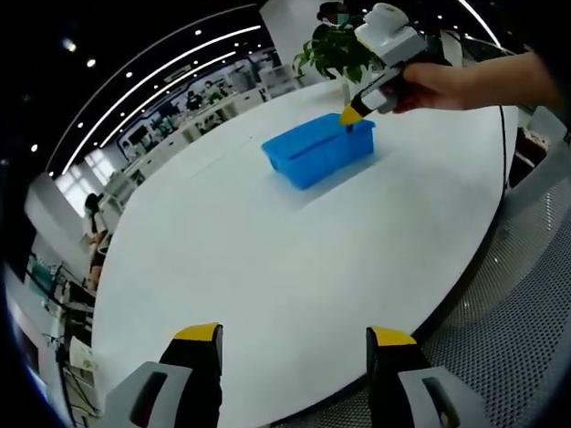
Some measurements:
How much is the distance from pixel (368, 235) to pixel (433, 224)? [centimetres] 8.0 centimetres
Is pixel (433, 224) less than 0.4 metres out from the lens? Yep
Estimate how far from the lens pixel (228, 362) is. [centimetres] 14.2 centimetres
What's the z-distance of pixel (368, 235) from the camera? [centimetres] 19.2 centimetres
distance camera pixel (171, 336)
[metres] 0.181 metres
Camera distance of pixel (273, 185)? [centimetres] 31.8 centimetres
